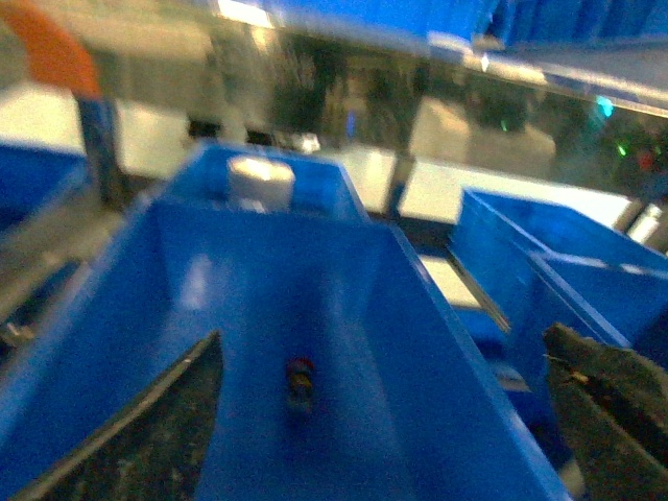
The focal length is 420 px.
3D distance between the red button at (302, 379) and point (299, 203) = 22.4 in
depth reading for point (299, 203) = 39.0 in
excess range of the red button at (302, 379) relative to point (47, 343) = 7.9 in
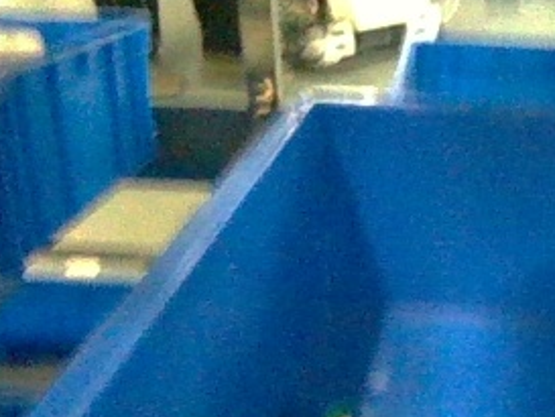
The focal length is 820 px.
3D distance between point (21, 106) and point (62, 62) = 3.7 in
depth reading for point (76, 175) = 33.9 in
